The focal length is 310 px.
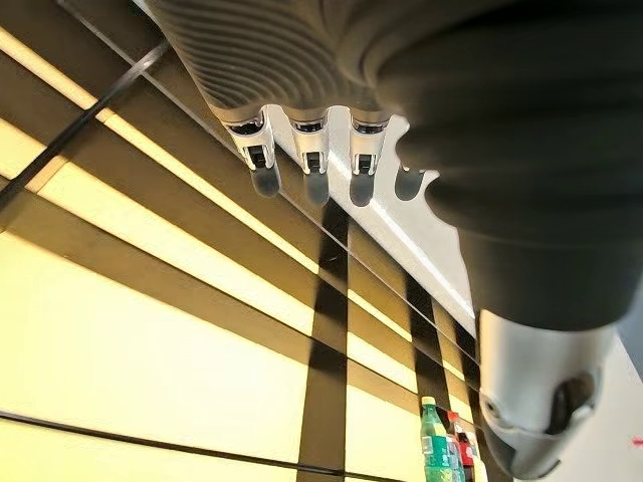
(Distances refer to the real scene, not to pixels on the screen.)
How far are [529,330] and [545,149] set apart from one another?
0.039 m

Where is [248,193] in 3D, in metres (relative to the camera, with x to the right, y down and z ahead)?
(-0.219, -0.181, 0.863)

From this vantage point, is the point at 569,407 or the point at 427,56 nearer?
the point at 427,56

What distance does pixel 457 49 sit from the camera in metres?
0.052

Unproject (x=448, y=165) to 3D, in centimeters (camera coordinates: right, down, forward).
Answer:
(2.4, -1.9, 6.2)

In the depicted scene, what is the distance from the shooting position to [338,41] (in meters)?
0.064

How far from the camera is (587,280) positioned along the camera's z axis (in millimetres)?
62

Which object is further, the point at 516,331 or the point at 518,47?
the point at 516,331

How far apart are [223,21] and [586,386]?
116 mm

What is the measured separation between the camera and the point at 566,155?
5.3 cm

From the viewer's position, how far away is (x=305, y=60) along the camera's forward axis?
0.242 ft

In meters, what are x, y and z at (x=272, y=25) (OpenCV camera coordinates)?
(-0.012, -0.049, 0.067)

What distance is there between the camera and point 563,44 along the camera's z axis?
47mm

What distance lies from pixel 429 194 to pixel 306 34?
0.043 m

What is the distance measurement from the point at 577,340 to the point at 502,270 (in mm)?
22

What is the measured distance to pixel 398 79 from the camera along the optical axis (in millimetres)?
60

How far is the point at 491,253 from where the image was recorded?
6.7 cm

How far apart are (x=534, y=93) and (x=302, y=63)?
1.97 inches

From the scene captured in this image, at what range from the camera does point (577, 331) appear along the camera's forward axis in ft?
0.220
